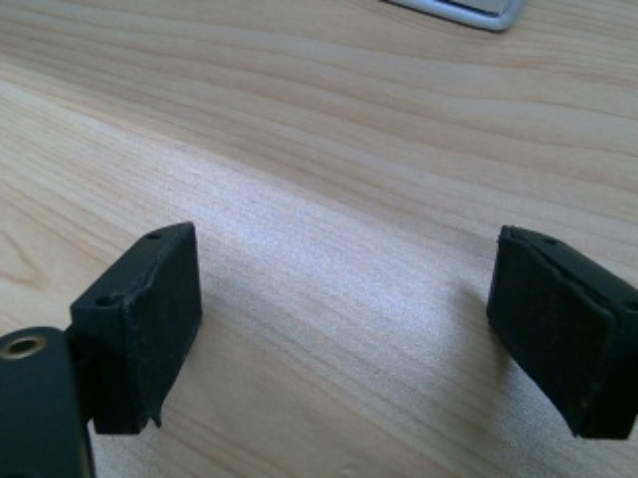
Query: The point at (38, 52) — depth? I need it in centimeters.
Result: 14.6
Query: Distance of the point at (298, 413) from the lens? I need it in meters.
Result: 0.094
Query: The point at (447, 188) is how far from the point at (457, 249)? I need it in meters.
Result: 0.020
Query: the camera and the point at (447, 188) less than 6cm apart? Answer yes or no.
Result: No
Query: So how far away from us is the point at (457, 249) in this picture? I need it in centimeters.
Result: 11.4
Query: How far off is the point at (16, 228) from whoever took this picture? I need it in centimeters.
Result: 11.4
